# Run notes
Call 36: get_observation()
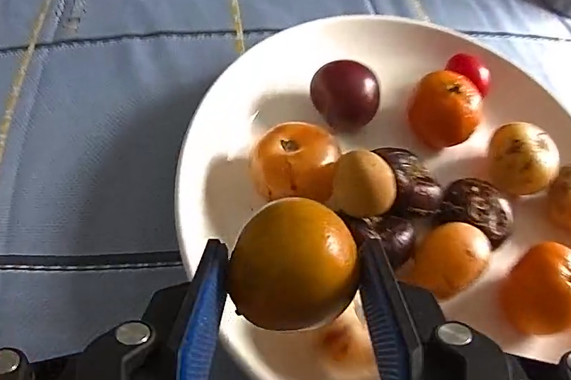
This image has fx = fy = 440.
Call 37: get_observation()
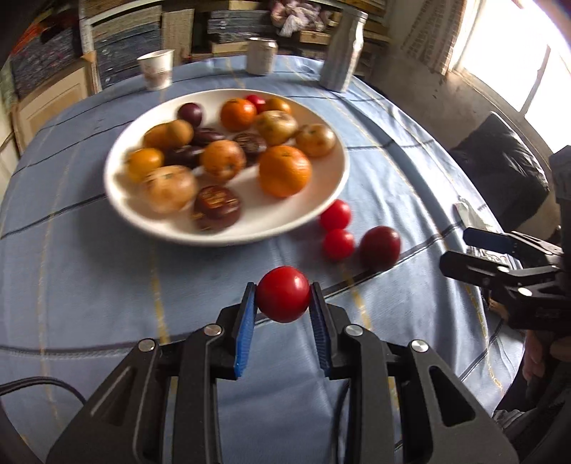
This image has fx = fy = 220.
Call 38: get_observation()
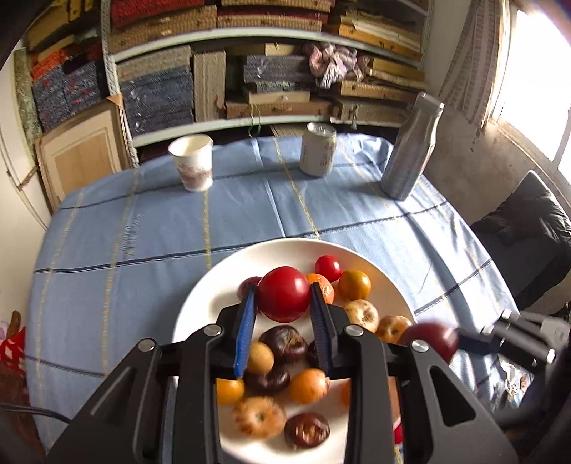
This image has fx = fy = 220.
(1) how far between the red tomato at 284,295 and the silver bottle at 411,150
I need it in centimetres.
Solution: about 35.4 centimeters
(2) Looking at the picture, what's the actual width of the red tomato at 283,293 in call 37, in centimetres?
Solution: about 2.8 centimeters
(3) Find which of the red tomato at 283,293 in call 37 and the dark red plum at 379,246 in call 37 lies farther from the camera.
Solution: the dark red plum
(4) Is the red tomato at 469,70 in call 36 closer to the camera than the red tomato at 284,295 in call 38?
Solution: no
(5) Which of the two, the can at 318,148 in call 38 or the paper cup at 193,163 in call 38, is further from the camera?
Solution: the can
